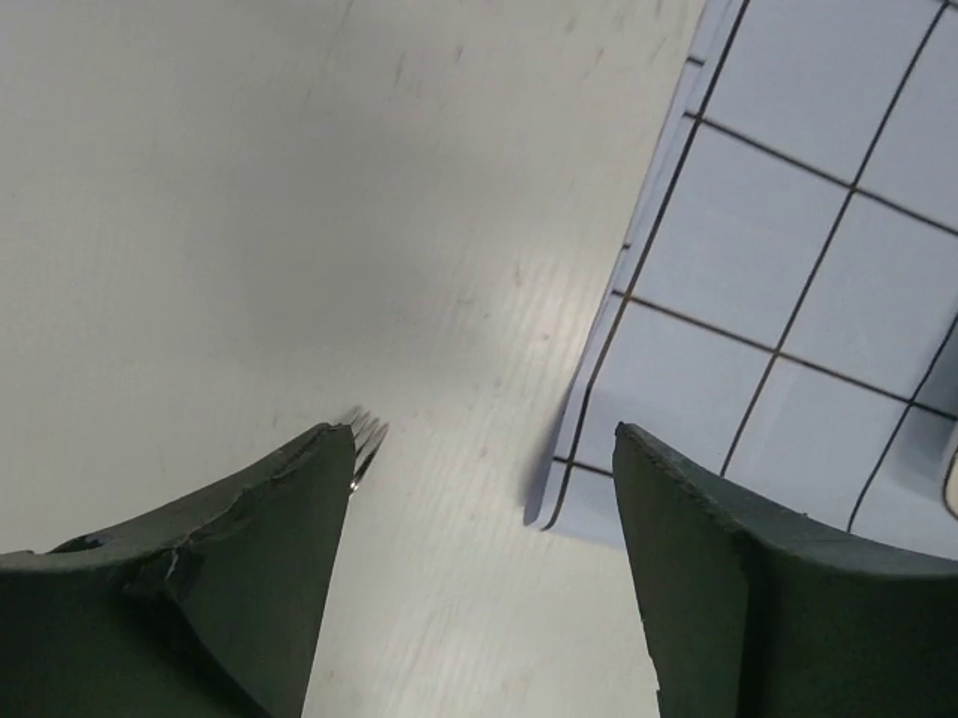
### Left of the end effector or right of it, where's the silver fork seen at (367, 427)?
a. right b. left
b

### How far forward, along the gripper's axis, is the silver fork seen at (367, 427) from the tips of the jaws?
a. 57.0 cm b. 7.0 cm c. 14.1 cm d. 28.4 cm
b

